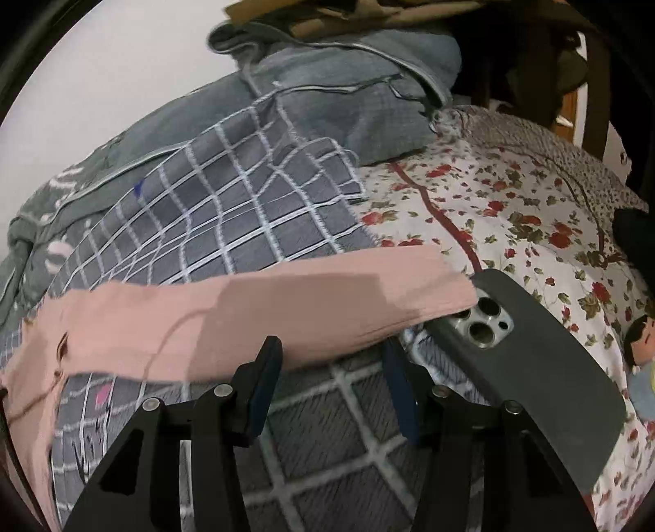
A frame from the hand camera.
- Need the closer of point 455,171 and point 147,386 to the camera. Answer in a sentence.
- In this photo, of point 455,171 and point 147,386, the one closer to the camera is point 147,386.
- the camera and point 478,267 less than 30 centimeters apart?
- yep
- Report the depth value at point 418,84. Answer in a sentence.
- Relative to the camera, point 418,84 sits at a depth of 25.5 centimeters.
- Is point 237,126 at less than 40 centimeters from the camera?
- yep
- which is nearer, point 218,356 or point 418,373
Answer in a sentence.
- Of point 218,356 and point 418,373, the shallower in depth is point 418,373.
